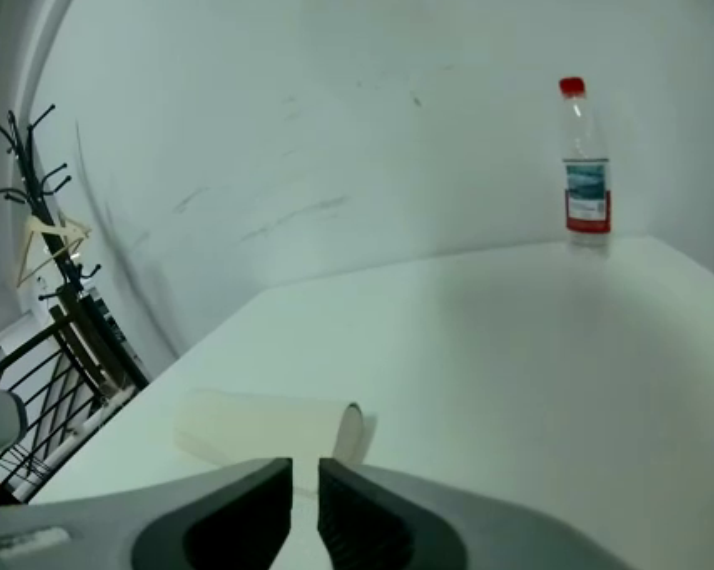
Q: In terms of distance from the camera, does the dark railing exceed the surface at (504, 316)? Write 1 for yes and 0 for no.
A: 1
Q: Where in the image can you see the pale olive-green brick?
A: Pale olive-green brick not visible.
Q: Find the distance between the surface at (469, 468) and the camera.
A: About 133 mm.
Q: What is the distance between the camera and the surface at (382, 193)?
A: About 464 mm.
